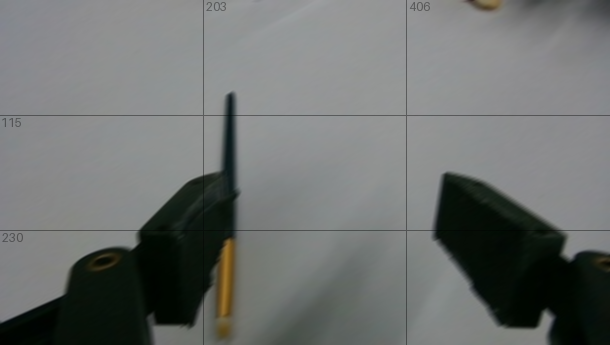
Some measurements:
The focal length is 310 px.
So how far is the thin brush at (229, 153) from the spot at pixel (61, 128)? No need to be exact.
~11 cm
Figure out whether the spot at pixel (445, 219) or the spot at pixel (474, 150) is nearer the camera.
the spot at pixel (445, 219)
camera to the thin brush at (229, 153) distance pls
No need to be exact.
~18 cm
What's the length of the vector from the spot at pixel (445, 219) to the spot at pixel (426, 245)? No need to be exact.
~7 cm
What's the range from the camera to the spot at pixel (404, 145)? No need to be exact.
~20 cm
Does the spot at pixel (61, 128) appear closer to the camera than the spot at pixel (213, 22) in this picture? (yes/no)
yes
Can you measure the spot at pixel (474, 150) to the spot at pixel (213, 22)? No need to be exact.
~23 cm
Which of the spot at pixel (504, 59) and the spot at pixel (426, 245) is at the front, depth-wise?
the spot at pixel (426, 245)
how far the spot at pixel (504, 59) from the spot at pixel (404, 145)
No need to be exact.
~14 cm
